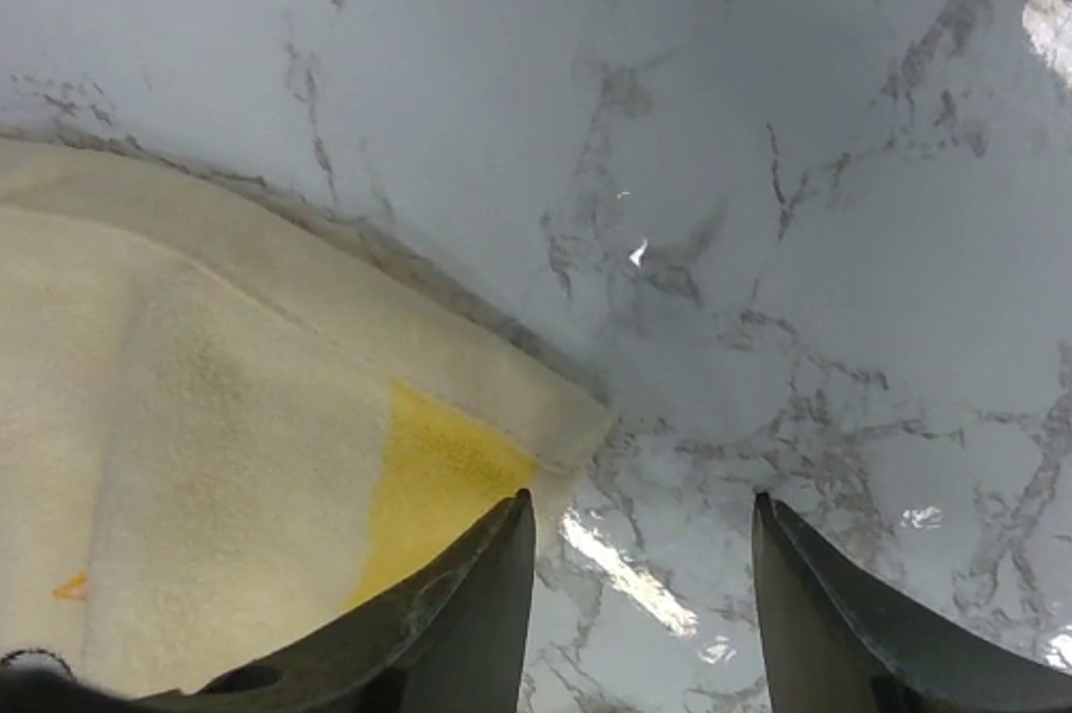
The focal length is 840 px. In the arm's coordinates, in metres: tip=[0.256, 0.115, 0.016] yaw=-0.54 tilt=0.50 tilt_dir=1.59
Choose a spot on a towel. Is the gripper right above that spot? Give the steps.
Towel: at (235, 430)
Where the gripper would land: (652, 495)
Offset right in the image ≈ -0.078 m
Offset up in the image ≈ 0.010 m
Image right, in the arm's axes = (cos(yaw), sin(yaw)) = (cos(-0.54), sin(-0.54)) = (0.858, -0.514)
Image up, in the arm's axes = (-sin(yaw), cos(yaw)) = (0.514, 0.858)
Move = offset right · image right + offset up · image up = -0.078 · (0.858, -0.514) + 0.010 · (0.514, 0.858) = (-0.062, 0.049) m
Target = tip + move = (0.256, 0.115) + (-0.062, 0.049) = (0.194, 0.164) m
Length of the move = √((-0.062)² + 0.049²) = 0.079 m
Lined up (within 0.02 m)? 0.079 ≥ 0.02, so no
